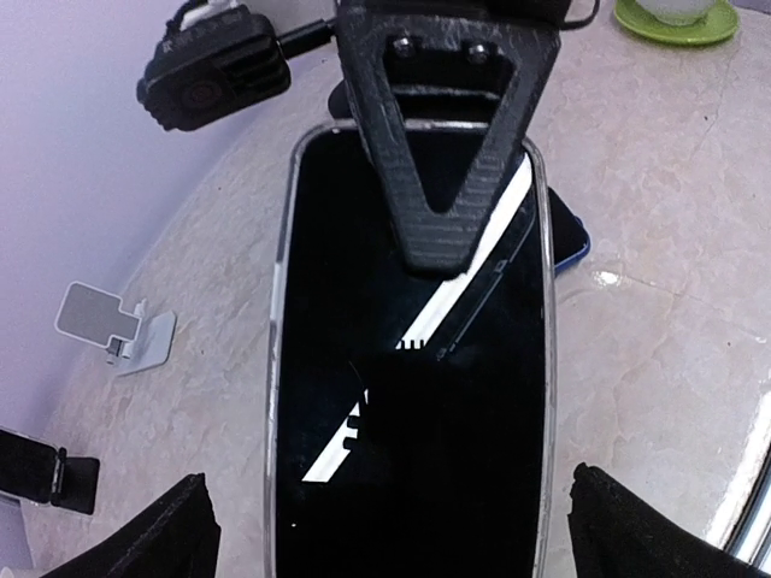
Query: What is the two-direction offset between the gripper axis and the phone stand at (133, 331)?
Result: 11.0 inches left; 5.3 inches down
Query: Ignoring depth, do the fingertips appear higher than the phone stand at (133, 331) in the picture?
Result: no
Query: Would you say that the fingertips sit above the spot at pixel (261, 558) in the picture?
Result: yes
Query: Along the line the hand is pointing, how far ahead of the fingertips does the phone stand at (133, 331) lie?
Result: 11.4 inches
